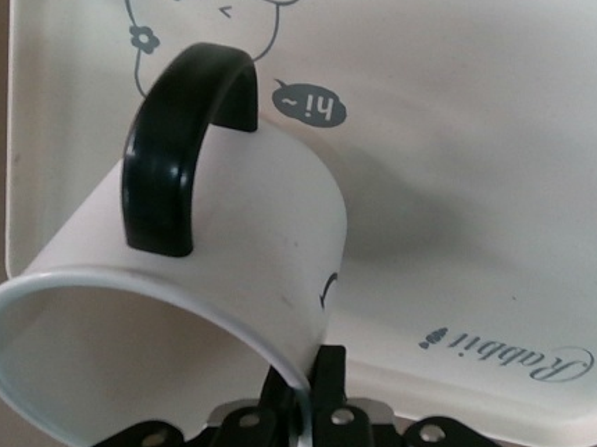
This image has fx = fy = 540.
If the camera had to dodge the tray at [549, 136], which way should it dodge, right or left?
left
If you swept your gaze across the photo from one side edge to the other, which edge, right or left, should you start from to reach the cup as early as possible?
left
